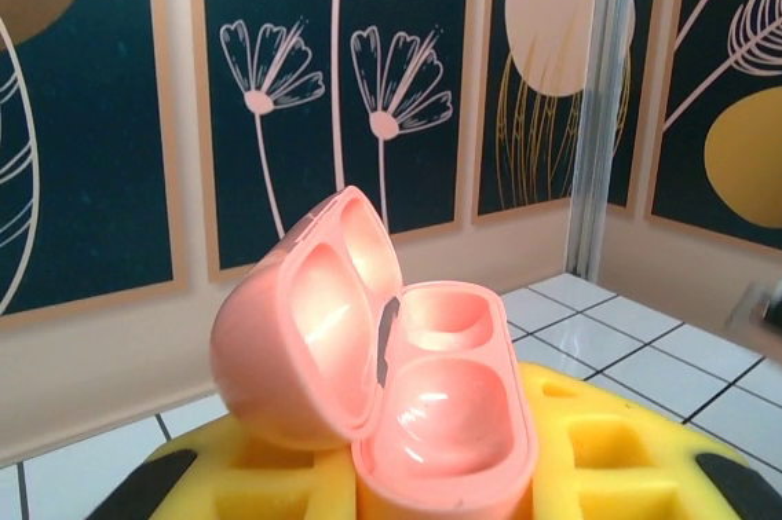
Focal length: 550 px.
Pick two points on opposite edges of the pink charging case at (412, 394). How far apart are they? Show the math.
Real size ≈ 3.9 cm
Opposite edges: (252, 271), (529, 483)
Apparent size = √((529 − 252)² + (483 − 271)²) = 349 px
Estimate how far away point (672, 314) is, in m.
0.812
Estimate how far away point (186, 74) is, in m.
0.480
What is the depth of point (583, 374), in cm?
58.9
